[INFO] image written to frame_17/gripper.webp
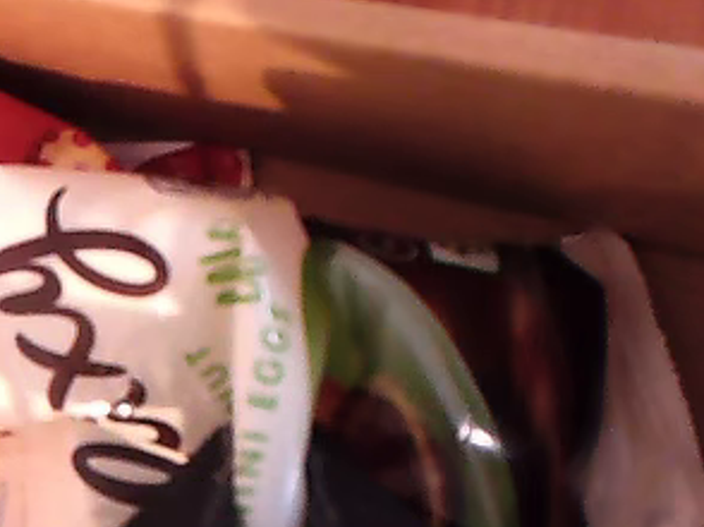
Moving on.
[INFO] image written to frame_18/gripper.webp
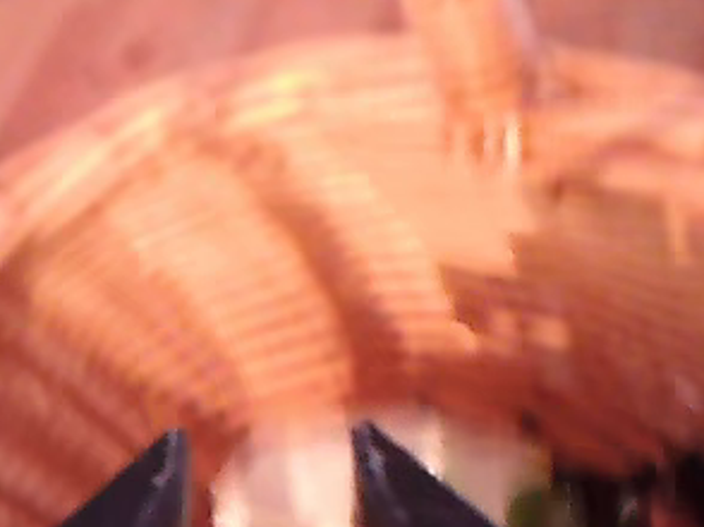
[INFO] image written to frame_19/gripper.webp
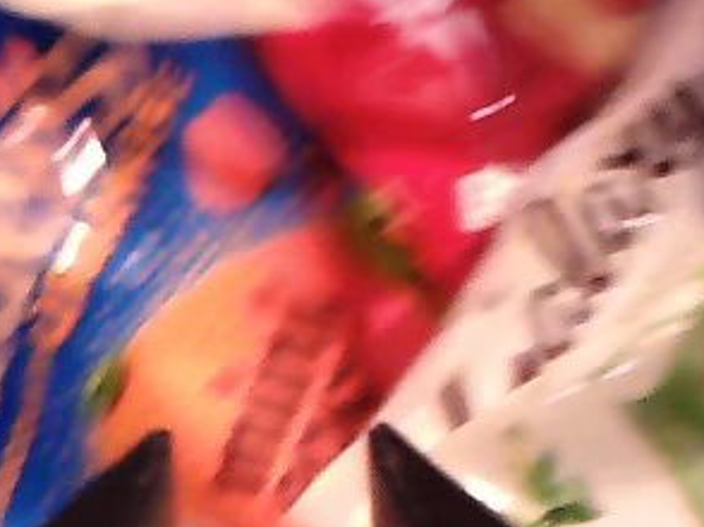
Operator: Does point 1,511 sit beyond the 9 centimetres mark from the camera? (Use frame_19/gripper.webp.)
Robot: Yes.
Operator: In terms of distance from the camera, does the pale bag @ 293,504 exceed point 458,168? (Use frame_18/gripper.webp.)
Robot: Yes.
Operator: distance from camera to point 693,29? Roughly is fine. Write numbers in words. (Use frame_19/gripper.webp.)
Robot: Eighteen centimetres.
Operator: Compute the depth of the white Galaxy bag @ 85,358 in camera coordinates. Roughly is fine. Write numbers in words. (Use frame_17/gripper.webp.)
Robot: Thirteen centimetres.
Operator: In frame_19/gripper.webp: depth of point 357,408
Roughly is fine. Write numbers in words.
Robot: Nineteen centimetres.
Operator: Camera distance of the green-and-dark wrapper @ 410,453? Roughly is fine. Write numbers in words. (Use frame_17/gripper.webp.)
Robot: Fourteen centimetres.
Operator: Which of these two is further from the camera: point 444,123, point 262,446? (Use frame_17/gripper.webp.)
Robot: Point 444,123.
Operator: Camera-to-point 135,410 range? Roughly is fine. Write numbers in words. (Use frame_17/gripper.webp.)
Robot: Thirteen centimetres.
